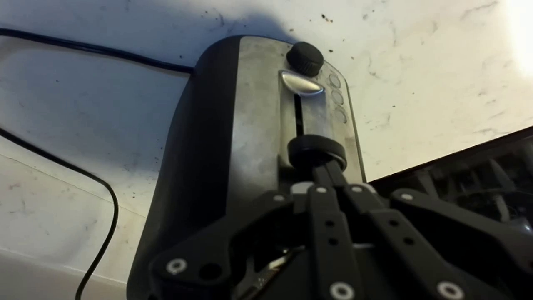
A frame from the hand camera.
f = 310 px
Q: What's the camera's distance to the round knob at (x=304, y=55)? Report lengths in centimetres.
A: 22.7 cm from the camera.
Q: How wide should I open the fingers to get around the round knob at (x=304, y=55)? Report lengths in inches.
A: About 1.1 in across.
